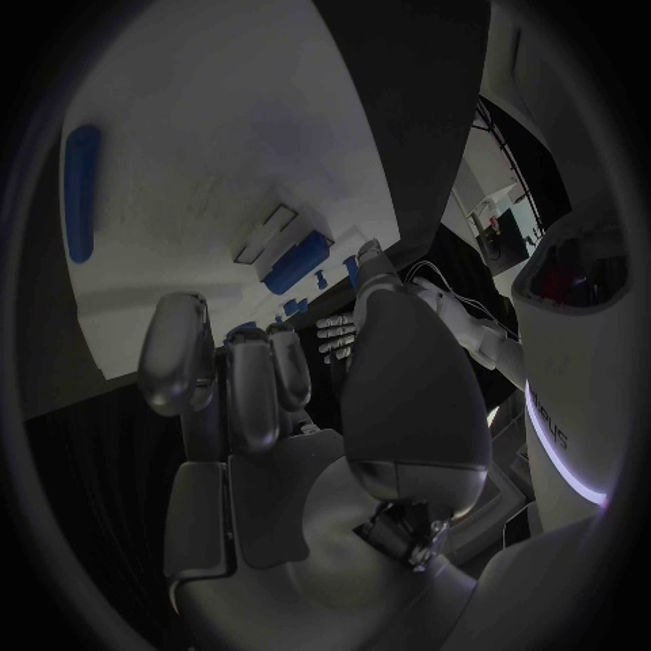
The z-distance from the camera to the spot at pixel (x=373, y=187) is 150 mm.
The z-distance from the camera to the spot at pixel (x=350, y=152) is 105 mm.
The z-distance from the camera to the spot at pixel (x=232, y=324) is 286 mm.
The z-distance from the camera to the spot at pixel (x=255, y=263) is 147 mm.
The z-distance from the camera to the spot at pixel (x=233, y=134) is 63 mm.
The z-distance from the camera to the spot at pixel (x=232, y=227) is 116 mm.
